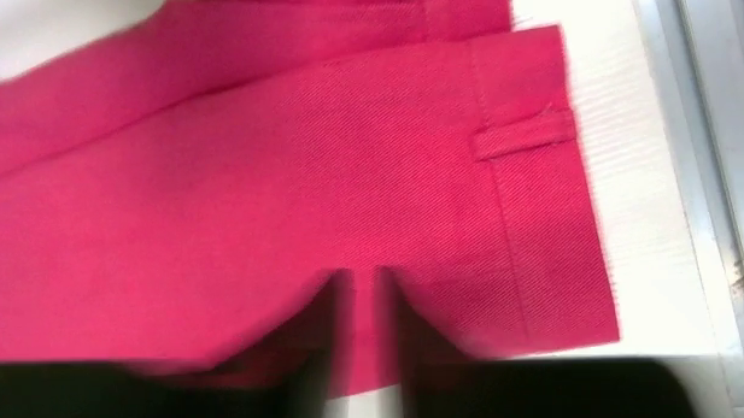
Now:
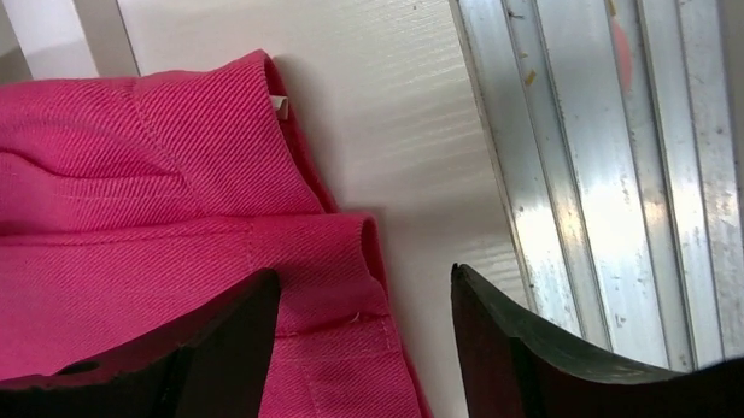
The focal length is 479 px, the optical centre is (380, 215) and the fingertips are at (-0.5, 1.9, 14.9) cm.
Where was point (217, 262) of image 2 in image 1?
[442, 68]
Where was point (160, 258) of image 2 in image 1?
[396, 67]
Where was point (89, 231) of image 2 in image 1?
[340, 54]
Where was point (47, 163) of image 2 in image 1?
[318, 0]
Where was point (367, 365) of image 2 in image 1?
[549, 148]
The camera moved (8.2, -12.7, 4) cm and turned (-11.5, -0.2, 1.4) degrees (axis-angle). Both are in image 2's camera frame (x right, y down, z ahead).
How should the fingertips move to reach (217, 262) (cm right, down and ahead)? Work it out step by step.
In image 1: (442, 68)
Lens distortion: small
Corrected for the turn = (442, 68) rotated by (11.5, 0.2, -1.4) degrees = (444, -48)
Disparity in y = -48 − 262 = -310 px
Pixels from centre = -48 − 215 = -263 px
Depth = (focal length × move down − pixels from centre × move ahead) ÷ disparity = (479 × (-12.7) − (-263) × 4) ÷ (-310) = (-6083.3 − (-1052)) ÷ (-310) = -5031.3 ÷ (-310) = 16.2 cm
Right of the camera = (x − centre x) × depth ÷ focal length = (217 − 380) × 16.2 ÷ 479 = -5.5 cm
Down from the camera = (y − centre y) × depth ÷ focal length = (262 − 215) × 16.2 ÷ 479 = 1.6 cm
From the fingertips = (right, down, depth) − fingertips = (-5.5, 1.6, 16.2) − (-0.5, 1.9, 14.9) = (-5.0, -0.3, 1.3) cm
Between the fingers? no
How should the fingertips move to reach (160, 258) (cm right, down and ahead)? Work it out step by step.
In image 1: (396, 67)
Lens distortion: small
Corrected for the turn = (396, 67) rotated by (11.5, 0.2, -1.4) degrees = (394, -47)
Disparity in y = -47 − 258 = -305 px
Pixels from centre = -47 − 215 = -262 px
Depth = (focal length × move down − pixels from centre × move ahead) ÷ disparity = (479 × (-12.7) − (-262) × 4) ÷ (-305) = (-6083.3 − (-1048)) ÷ (-305) = -5035.3 ÷ (-305) = 16.5 cm
Right of the camera = (x − centre x) × depth ÷ focal length = (160 − 380) × 16.5 ÷ 479 = -7.6 cm
Down from the camera = (y − centre y) × depth ÷ focal length = (258 − 215) × 16.5 ÷ 479 = 1.5 cm
From the fingertips = (right, down, depth) − fingertips = (-7.6, 1.5, 16.5) − (-0.5, 1.9, 14.9) = (-7.1, -0.4, 1.6) cm
Between the fingers? no
